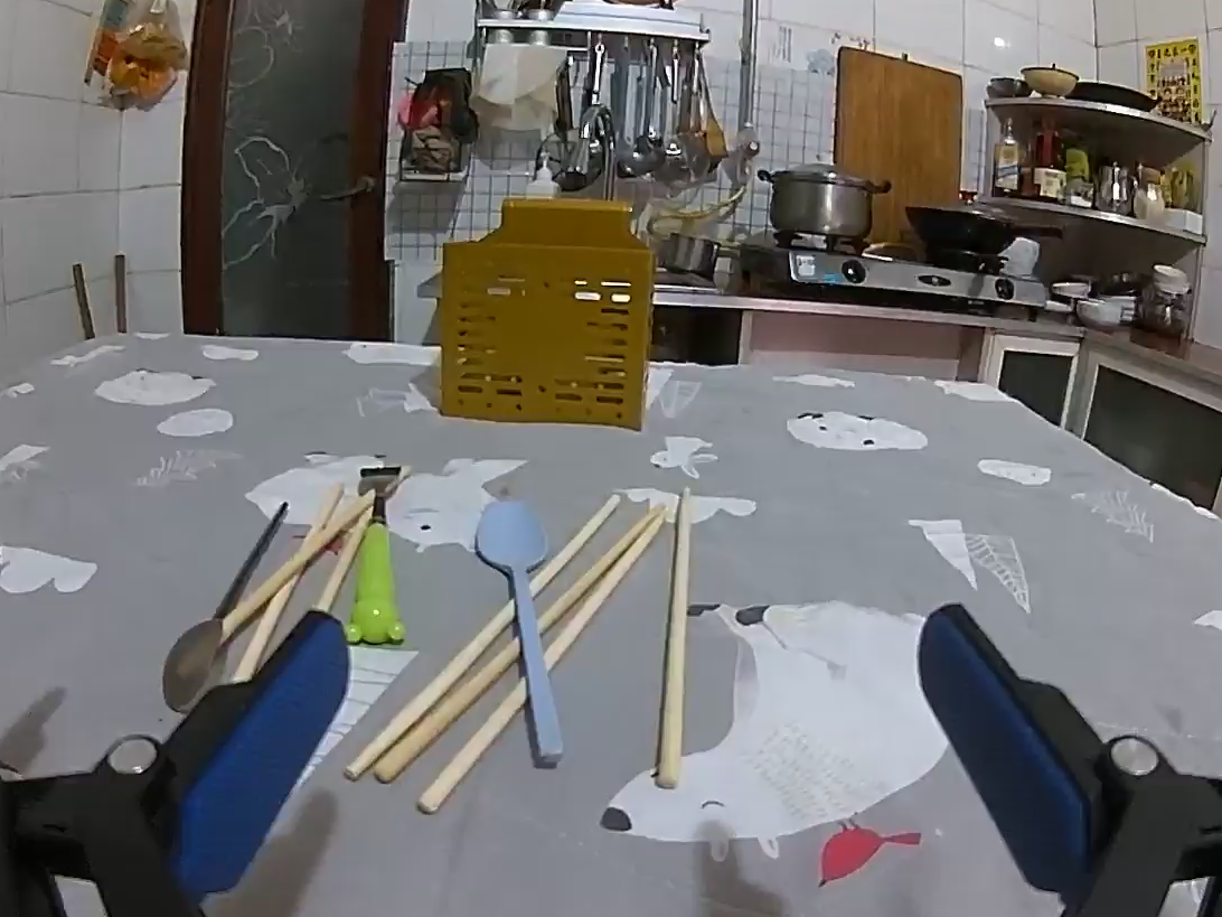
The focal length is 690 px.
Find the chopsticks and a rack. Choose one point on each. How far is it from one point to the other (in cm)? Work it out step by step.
Chopsticks: pixel (488, 675), depth ≈ 21.9 cm
Rack: pixel (545, 329), depth ≈ 48.4 cm
Offset in the image plane ≈ 14.7 cm
Depth offset = 48.4 - 21.9 = 26.5 cm
Straight-line distance = sqrt(offset in the image plane^2 + depth offset^2) = sqrt(14.7^2 + 26.5^2) = 30.3 cm
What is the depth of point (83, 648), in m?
0.192
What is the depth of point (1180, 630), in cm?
24.1
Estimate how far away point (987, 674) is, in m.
0.082
